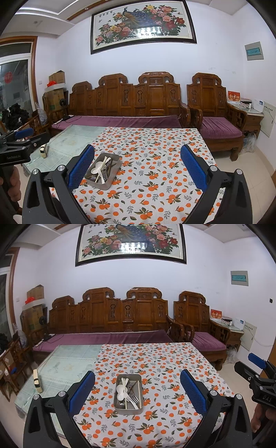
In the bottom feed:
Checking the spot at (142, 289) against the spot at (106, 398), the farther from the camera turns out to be the spot at (142, 289).
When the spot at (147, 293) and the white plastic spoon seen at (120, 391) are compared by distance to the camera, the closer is the white plastic spoon seen at (120, 391).
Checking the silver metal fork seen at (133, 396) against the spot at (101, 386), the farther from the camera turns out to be the spot at (101, 386).
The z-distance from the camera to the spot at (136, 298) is 1.46 m.
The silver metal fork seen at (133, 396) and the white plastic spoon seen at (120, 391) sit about 0.07 m from each other.
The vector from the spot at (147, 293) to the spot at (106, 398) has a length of 1.43 m.
